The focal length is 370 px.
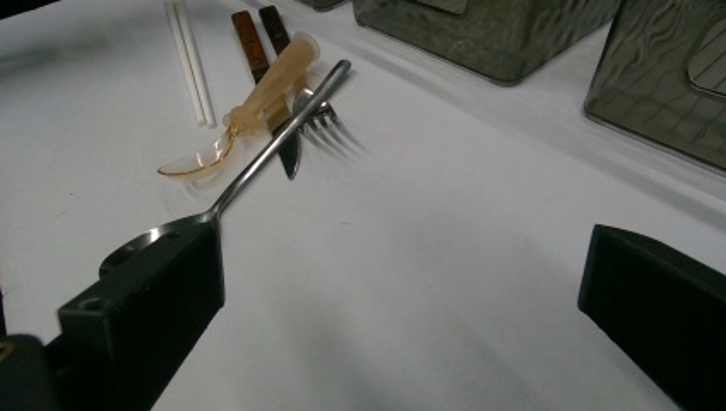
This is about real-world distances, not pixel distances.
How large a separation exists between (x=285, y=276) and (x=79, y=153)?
0.176 metres

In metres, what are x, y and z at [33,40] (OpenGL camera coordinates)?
(-0.321, 0.161, -0.361)

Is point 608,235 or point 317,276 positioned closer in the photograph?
point 608,235

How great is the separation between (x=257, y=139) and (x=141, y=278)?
0.521 feet

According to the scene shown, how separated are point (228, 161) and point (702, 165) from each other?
0.743 ft

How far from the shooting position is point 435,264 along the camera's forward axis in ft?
0.484

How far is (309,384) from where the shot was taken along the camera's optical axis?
0.409 feet

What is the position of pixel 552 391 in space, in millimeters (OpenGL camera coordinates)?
(58, -57, -114)

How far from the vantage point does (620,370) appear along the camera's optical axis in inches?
4.52

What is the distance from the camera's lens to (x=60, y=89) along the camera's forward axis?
0.290 meters

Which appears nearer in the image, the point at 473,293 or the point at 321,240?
the point at 473,293

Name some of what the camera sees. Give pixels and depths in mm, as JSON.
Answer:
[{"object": "fork", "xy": [331, 129], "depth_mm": 211}, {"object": "steel spoon", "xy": [274, 146], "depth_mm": 203}, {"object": "amber plastic spoon", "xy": [257, 95], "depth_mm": 219}]

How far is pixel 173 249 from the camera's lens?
0.243ft

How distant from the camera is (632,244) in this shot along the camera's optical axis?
0.076m

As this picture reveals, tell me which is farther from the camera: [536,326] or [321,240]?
[321,240]

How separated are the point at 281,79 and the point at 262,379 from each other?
17.0 centimetres

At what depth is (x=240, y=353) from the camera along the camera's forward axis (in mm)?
134

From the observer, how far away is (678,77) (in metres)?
0.153
